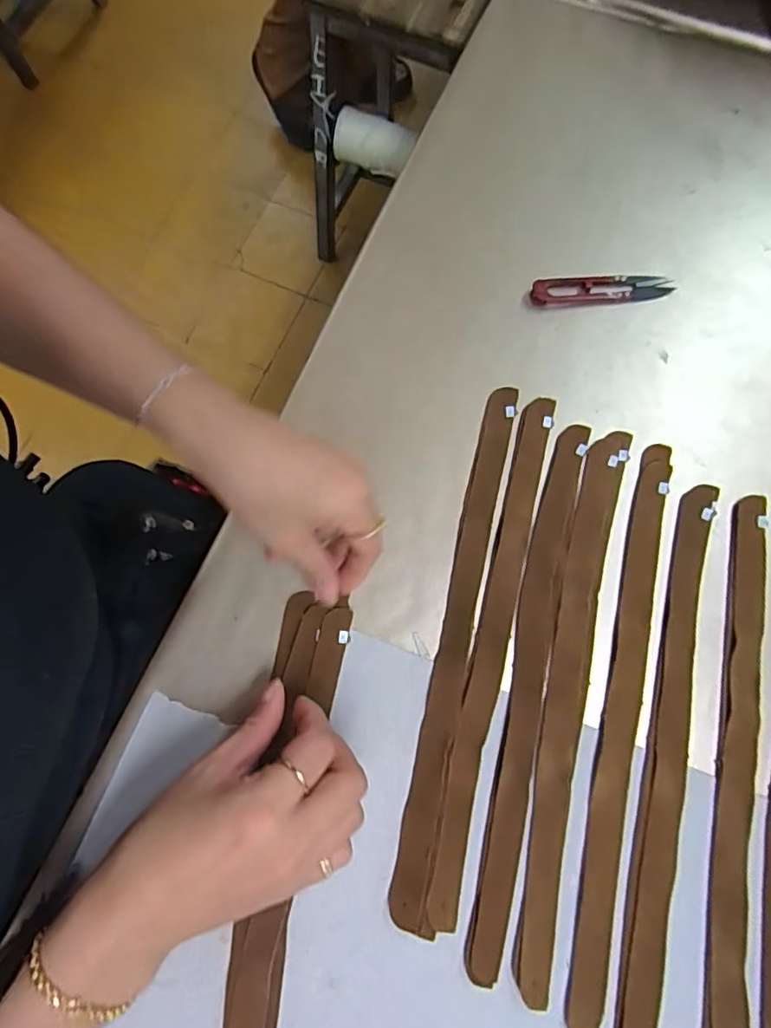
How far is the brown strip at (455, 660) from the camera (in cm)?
34.0
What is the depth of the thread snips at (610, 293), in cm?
40.0
